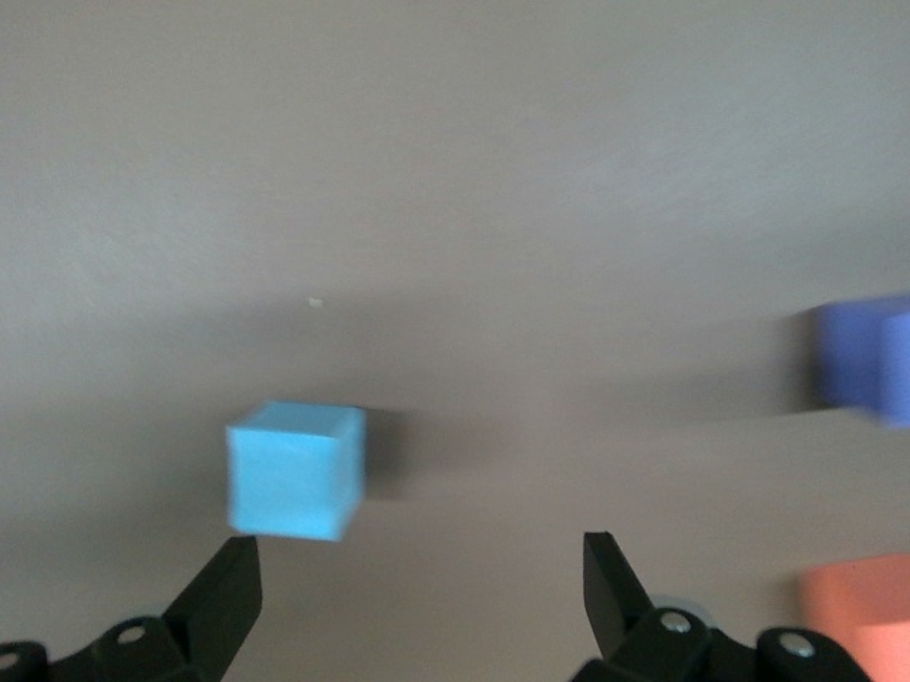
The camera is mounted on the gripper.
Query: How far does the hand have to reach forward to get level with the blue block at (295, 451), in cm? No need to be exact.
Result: ~13 centimeters
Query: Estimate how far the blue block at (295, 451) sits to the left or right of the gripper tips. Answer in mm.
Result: 77 millimeters to the left
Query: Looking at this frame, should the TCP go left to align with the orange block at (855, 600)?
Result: No
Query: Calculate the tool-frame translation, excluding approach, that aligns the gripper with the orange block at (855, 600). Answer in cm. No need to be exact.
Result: 26 centimeters to the right, 12 centimeters down
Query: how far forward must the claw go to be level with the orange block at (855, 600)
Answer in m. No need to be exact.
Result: ~0.16 meters
